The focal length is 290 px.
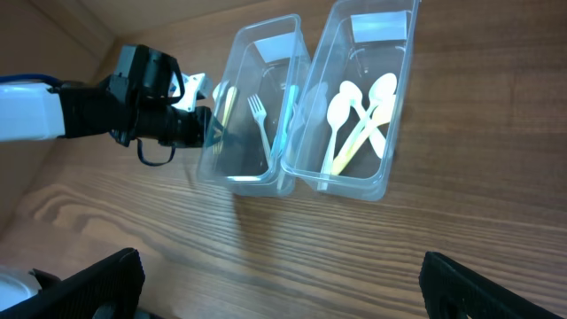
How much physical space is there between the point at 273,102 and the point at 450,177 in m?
0.333

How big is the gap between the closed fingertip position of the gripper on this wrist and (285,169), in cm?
29.6

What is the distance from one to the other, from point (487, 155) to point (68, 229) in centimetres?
82.6

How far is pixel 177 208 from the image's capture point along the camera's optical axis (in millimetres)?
549

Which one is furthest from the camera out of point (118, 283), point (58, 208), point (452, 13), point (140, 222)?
point (58, 208)

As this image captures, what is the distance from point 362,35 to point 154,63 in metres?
0.355

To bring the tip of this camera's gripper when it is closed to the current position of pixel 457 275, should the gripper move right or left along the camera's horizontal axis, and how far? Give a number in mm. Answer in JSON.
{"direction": "right", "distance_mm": 47}

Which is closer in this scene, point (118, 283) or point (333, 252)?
point (118, 283)

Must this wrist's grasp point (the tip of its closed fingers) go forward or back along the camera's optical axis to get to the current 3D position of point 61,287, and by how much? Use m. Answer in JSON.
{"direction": "back", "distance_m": 0.029}

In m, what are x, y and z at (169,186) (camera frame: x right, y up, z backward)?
(-0.226, -0.057, -0.583)

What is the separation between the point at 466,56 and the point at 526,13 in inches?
4.14

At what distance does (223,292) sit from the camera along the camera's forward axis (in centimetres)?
43.7

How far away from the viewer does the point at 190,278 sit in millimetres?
470

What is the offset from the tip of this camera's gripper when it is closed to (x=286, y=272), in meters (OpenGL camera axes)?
(0.009, -0.129, -0.317)

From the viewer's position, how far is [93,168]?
718mm

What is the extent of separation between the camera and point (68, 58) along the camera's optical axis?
88.8 centimetres

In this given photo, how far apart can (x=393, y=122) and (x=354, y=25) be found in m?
0.231

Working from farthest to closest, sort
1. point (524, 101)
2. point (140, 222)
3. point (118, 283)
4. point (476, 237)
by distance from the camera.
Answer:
point (140, 222)
point (524, 101)
point (476, 237)
point (118, 283)

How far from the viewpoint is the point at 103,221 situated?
0.618 metres

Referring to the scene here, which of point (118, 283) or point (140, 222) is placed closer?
point (118, 283)

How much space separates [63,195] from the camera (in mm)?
721

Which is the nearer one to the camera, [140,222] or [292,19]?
[292,19]

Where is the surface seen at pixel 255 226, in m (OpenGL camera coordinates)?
(-0.041, -0.110, -0.465)

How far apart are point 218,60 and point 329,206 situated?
472 millimetres

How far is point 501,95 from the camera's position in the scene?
398 millimetres

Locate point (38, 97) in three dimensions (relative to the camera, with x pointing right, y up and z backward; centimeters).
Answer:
(-25.5, 6.4, -30.0)

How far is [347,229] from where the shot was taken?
1.324 feet
